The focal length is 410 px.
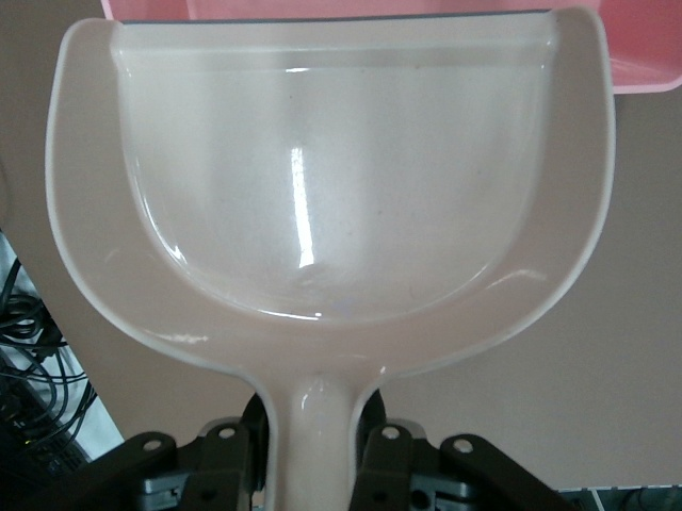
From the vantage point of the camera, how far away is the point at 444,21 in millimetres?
193

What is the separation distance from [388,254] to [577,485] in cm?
53.6

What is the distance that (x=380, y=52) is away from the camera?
19.6 cm

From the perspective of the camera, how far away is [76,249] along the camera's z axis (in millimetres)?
155

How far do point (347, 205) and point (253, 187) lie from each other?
0.156ft

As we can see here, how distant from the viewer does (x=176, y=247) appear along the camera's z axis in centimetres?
19.9

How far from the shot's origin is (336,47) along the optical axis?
196 millimetres

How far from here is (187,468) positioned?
0.108m

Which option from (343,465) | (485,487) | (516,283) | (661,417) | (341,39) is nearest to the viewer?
(485,487)

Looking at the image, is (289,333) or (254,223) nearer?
(289,333)

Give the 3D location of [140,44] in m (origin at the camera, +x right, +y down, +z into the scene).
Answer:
(-0.100, -0.106, 0.200)

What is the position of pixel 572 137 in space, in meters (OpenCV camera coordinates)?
(0.103, -0.055, 0.185)

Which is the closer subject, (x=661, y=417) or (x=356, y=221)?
(x=356, y=221)

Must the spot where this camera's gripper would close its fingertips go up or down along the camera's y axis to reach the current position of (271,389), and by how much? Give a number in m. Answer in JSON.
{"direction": "up", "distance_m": 0.018}

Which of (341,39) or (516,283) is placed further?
(341,39)

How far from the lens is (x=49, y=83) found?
13.10 inches

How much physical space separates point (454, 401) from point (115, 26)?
46.1cm

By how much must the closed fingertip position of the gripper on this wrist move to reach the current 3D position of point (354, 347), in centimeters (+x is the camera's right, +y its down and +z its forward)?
(1.4, -2.6, 0.6)

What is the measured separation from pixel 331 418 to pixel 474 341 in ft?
0.185

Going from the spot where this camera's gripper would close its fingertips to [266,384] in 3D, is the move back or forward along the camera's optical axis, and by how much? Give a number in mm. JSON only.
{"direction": "back", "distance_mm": 22}

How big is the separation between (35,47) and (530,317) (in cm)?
39.9

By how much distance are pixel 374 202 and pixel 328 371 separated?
87 mm

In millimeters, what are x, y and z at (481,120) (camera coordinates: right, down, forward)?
(66, -67, 199)

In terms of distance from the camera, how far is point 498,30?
7.60 inches

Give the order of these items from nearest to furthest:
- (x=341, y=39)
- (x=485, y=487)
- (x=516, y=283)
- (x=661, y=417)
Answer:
(x=485, y=487) → (x=516, y=283) → (x=341, y=39) → (x=661, y=417)

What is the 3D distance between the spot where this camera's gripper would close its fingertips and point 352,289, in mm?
61

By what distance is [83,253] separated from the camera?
0.516 feet
